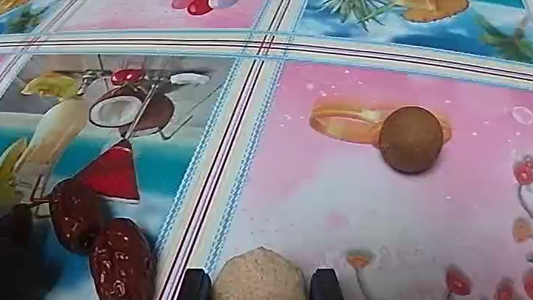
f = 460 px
**Question:** To reach the dark red date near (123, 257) starting at the brown round fruit near (411, 140), which would be the wrong way to move in the image, right or left?
A. right B. left
**Answer:** A

**Question:** If this picture were rotated 180 degrees, would the dark red date end up to the right or left of the white peeled fruit near (258, 293)?
A. left B. right
**Answer:** B

**Question:** If the white peeled fruit near (258, 293) tows the brown round fruit near (411, 140) behind it, which way is the pair heading in the image, left or right?
A. right B. left
**Answer:** B

**Question:** If the items were numbered upward starting from the bottom of the picture, which of the brown round fruit near (411, 140) or the dark red date gets the larger number?
A. the brown round fruit B. the dark red date
**Answer:** A

